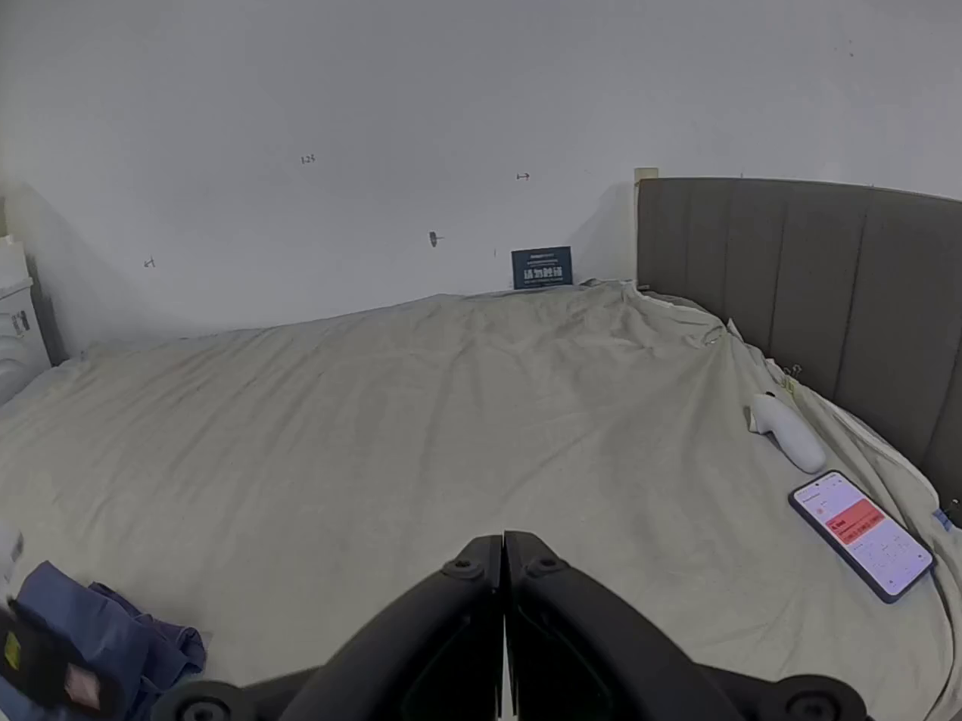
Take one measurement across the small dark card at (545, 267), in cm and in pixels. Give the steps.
Actual span: about 17.2 cm
Edges: (513, 269), (570, 266)
Span in pixels = sqrt((570 - 513)^2 + (269 - 266)^2) = 57 px
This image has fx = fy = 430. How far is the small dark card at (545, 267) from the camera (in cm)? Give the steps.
Depth = focal length * actual span / span in pixels = 430 * 17.2 / 57 = 129.8 cm
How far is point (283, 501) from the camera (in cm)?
43.2
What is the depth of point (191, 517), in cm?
39.2
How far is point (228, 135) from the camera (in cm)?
98.5
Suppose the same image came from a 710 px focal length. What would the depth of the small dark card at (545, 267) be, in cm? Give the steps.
Depth = focal length * actual span / span in pixels = 710 * 17.2 / 57 = 214.2 cm
